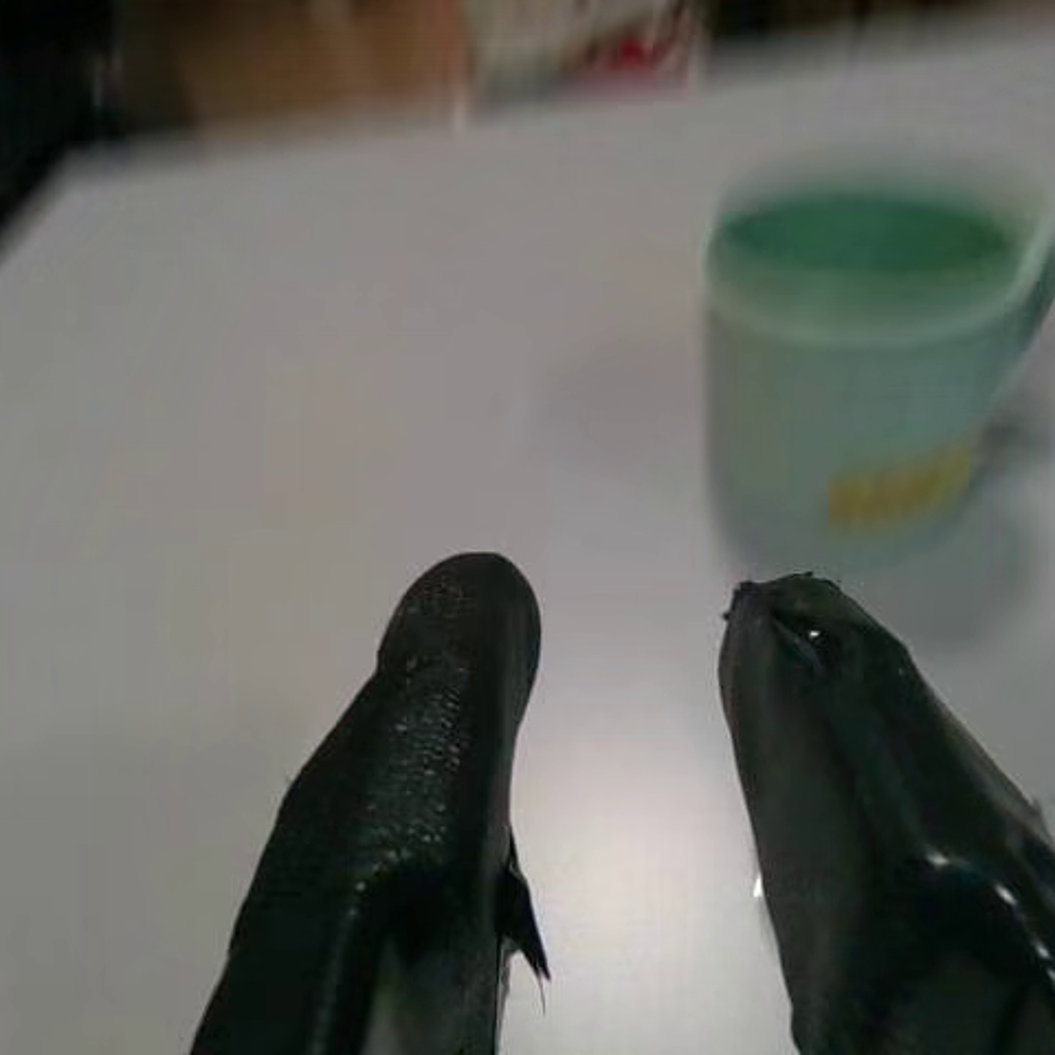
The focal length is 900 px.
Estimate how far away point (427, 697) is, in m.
0.07
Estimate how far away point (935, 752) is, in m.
0.07
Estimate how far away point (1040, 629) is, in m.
0.22
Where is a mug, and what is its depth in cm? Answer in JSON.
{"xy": [842, 363], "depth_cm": 20.9}
